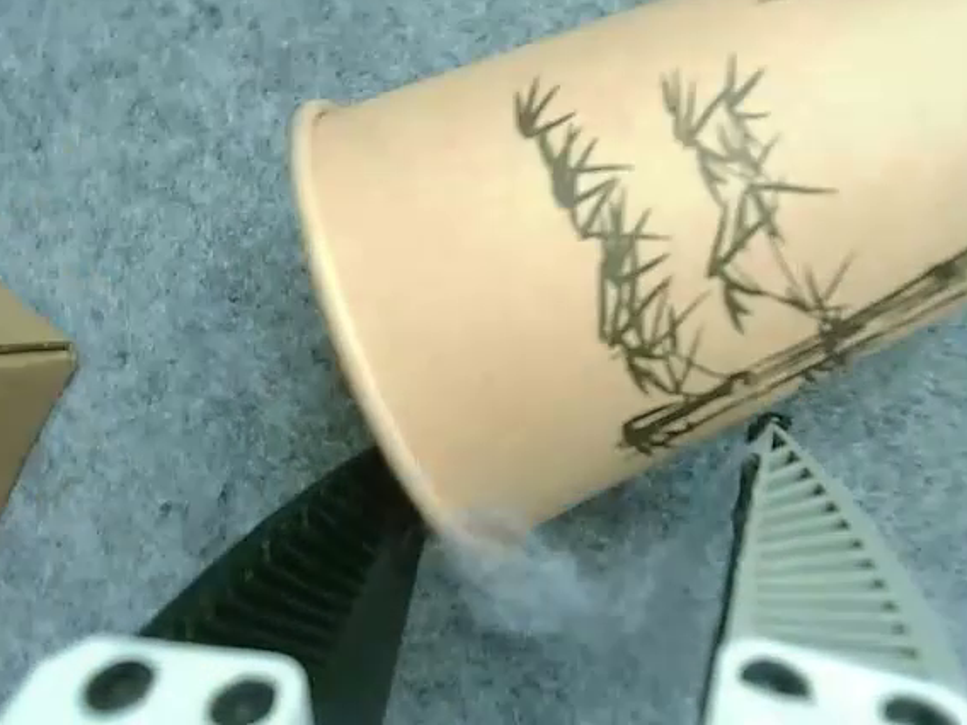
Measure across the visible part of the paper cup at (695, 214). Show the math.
Actual size ≈ 5.4 cm
Edge pixels: (633, 9), (756, 413)
Size in pixels = √((756 − 633)² + (413 − 9)²) = 422 px
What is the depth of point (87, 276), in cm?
18.1
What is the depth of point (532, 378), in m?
0.09
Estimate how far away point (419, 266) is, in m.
0.09
